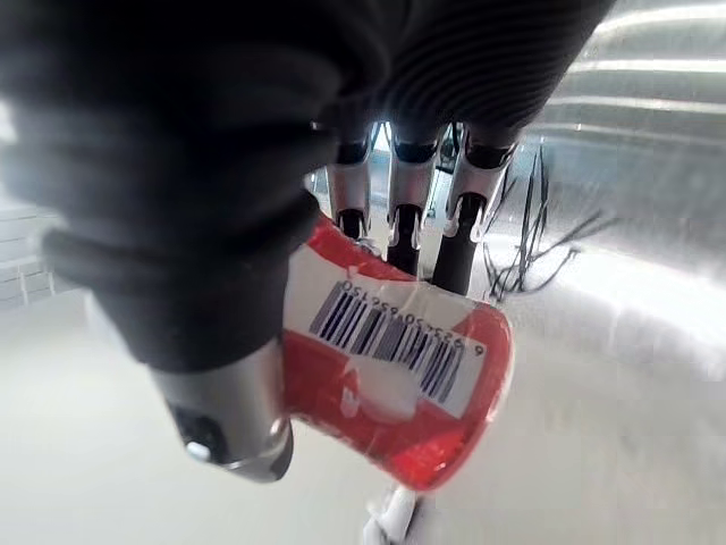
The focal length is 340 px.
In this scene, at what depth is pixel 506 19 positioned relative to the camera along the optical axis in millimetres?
61

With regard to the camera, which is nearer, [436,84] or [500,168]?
[436,84]

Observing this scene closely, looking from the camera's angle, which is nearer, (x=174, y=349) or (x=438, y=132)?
(x=174, y=349)

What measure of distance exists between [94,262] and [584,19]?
9.3 cm

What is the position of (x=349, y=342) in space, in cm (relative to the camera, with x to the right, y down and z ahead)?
(-0.1, 1.5, 9.2)

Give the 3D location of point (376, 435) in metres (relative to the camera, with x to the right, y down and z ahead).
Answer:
(0.005, 0.038, 0.087)

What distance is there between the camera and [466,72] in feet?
0.24

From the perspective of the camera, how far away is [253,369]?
0.232ft

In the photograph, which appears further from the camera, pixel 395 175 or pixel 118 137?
pixel 395 175

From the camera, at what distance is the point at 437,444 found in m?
0.09

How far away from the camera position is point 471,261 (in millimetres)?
153

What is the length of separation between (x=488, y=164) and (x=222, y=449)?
4.80 inches

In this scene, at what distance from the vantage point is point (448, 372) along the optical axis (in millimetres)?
88

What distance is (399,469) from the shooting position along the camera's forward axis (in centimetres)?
8.7

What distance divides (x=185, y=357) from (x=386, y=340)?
0.05 metres

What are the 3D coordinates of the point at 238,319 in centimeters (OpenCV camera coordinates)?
(-2.1, 0.6, 6.3)

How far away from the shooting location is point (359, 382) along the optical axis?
0.09 meters

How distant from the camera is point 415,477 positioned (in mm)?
86

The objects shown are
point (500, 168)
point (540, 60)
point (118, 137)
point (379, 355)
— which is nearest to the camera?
point (118, 137)

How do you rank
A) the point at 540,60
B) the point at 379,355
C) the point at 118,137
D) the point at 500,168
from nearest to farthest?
the point at 118,137 → the point at 540,60 → the point at 379,355 → the point at 500,168

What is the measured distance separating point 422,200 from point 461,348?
83mm

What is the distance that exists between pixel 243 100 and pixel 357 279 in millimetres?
59
